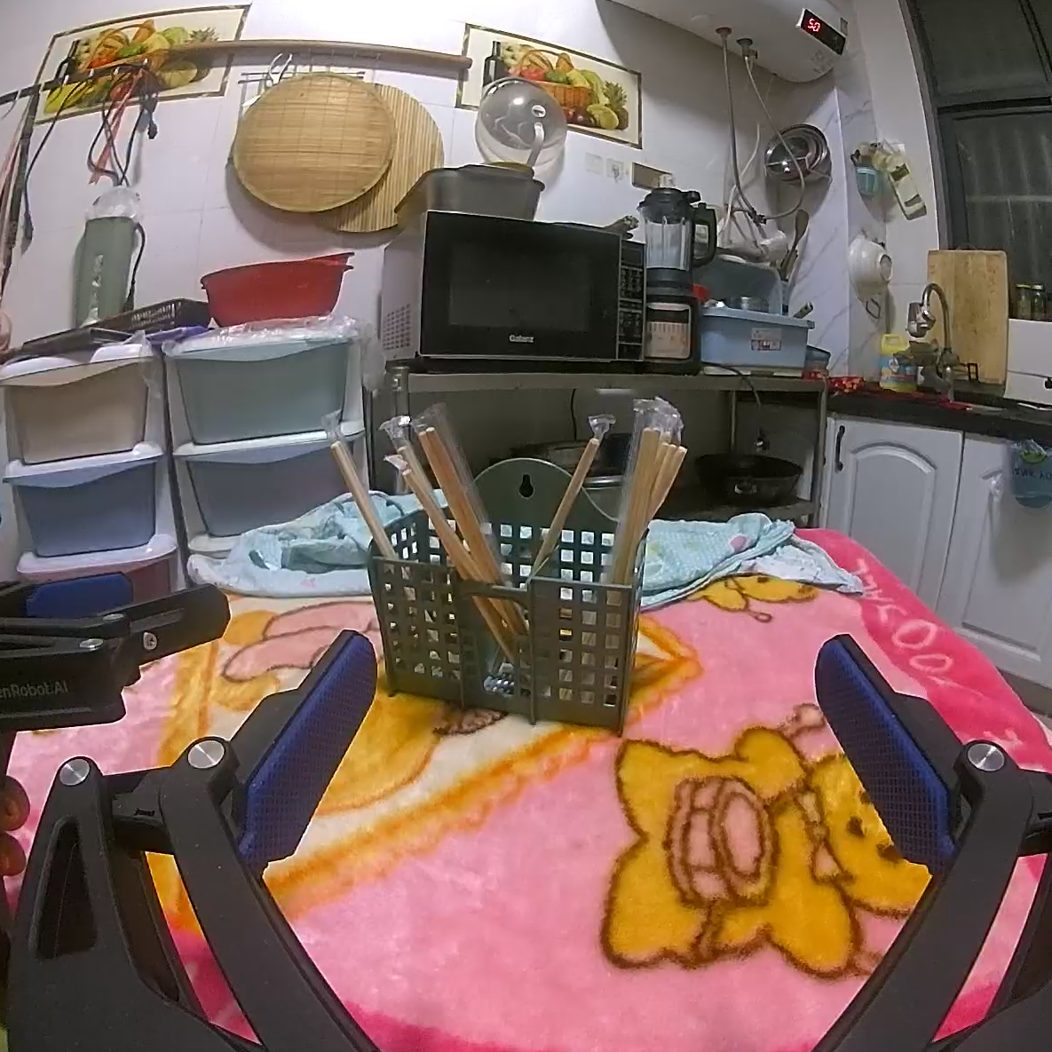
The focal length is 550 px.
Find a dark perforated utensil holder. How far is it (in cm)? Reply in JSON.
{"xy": [573, 665], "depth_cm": 32.5}
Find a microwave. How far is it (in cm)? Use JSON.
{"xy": [478, 288], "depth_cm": 87.9}
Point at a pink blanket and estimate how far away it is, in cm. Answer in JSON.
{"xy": [696, 885], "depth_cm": 20.4}
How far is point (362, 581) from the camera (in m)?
0.53
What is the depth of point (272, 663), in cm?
37.3
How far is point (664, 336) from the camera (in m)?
1.14
